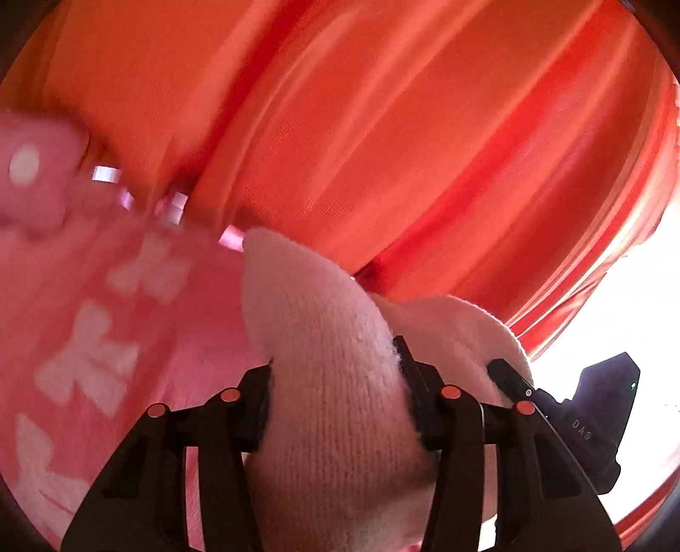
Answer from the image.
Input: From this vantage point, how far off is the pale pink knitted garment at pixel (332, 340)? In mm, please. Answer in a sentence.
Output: The depth is 99 millimetres.
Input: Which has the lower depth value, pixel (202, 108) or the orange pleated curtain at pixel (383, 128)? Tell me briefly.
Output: Going with pixel (202, 108).
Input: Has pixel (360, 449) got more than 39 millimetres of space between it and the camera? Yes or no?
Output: Yes.
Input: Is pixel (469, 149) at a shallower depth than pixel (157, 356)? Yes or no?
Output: No.
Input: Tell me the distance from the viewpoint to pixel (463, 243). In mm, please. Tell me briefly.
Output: 383 millimetres or so.
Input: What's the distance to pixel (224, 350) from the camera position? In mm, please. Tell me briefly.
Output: About 268 millimetres from the camera.
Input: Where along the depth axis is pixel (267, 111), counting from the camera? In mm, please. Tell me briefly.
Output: Close to 227 millimetres.
